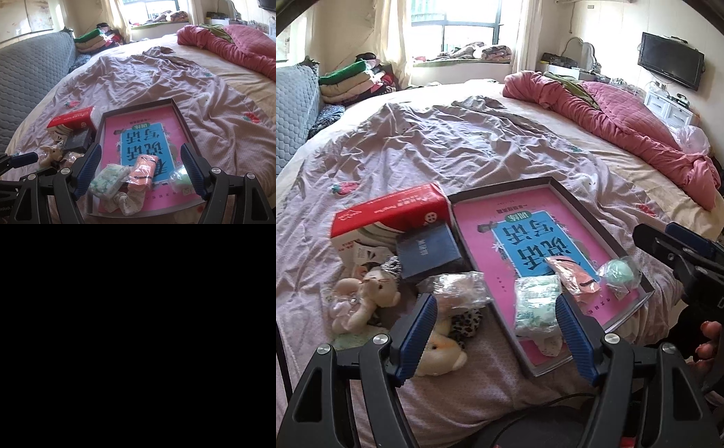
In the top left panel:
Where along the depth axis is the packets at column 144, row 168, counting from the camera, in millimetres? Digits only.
221

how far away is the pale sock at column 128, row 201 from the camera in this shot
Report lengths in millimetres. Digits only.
183

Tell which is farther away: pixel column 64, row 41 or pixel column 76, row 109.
pixel column 64, row 41

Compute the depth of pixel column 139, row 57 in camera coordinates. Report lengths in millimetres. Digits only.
852

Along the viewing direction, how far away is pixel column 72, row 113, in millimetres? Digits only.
369

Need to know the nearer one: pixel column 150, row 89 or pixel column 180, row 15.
pixel column 150, row 89

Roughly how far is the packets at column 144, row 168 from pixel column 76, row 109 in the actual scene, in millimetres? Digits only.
456

